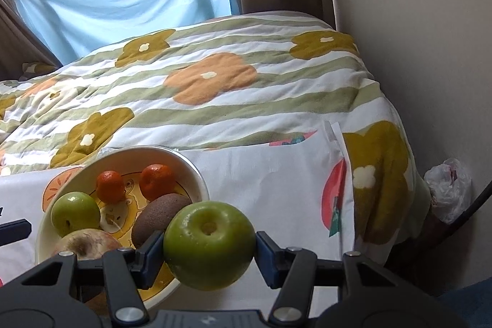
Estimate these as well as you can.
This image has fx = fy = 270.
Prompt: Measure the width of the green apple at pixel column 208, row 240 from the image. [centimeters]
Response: 4.3 centimeters

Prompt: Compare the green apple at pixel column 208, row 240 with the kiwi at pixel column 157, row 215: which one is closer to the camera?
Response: the green apple

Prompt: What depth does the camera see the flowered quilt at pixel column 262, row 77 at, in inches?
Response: 28.6 inches

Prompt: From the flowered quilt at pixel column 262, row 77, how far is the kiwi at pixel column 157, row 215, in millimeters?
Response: 622 millimeters

